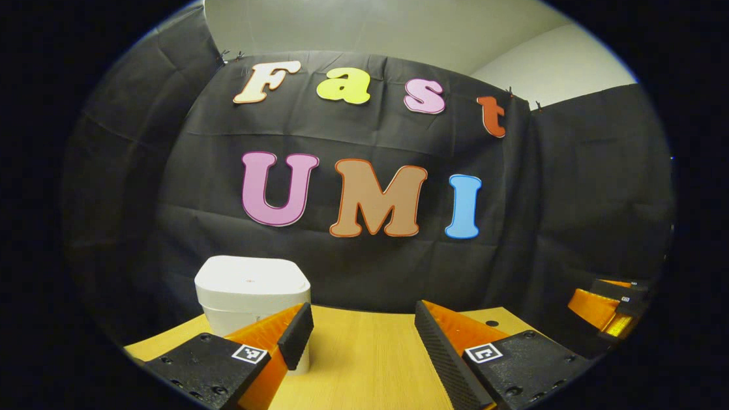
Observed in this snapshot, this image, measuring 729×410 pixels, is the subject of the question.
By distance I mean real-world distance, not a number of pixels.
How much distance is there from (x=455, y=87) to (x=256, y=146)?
0.88m

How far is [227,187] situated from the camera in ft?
2.19

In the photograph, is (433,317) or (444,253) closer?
(433,317)

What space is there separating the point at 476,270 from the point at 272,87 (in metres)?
1.22

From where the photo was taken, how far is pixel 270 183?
27.00 inches

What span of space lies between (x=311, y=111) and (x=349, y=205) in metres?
0.44

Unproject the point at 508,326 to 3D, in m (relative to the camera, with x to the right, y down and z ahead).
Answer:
(0.522, 0.498, 0.477)

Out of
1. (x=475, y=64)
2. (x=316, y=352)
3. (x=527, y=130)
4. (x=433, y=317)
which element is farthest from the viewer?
(x=475, y=64)

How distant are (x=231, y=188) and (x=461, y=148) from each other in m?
0.90

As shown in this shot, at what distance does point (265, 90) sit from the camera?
69.3 centimetres

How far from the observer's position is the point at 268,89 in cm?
69.4

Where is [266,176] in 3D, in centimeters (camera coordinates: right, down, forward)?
(-35.6, -11.8, 68.2)

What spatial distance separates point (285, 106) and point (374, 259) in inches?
29.63

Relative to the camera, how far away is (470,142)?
2.280 ft

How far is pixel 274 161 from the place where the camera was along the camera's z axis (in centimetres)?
67.6

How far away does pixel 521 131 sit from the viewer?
25.37 inches

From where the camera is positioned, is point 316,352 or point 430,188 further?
point 430,188

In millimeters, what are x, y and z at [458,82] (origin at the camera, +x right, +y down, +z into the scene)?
(427, -636, 708)

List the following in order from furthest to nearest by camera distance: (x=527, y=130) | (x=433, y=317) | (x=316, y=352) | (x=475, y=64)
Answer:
(x=475, y=64) > (x=527, y=130) > (x=316, y=352) > (x=433, y=317)

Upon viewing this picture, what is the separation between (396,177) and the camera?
0.69 meters

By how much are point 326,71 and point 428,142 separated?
1.891 ft

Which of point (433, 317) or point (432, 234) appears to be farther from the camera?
point (432, 234)

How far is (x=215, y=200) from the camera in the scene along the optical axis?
0.66 metres
